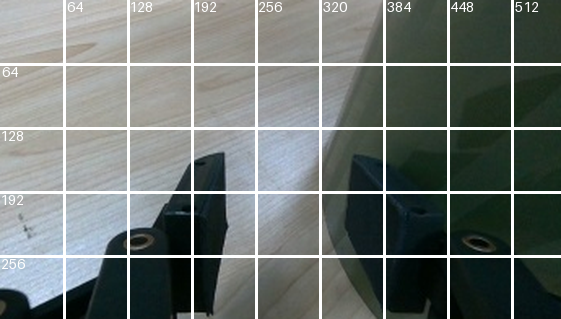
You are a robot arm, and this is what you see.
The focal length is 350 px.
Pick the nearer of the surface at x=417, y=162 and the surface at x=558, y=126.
The surface at x=558, y=126.

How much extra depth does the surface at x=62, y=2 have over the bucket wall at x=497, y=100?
12.4 centimeters.

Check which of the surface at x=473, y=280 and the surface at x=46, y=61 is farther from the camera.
The surface at x=46, y=61.

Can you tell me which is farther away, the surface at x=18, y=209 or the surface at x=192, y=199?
The surface at x=18, y=209.

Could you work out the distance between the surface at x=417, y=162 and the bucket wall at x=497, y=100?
2.5 centimeters.

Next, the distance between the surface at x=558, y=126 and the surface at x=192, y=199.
7.4 centimeters.

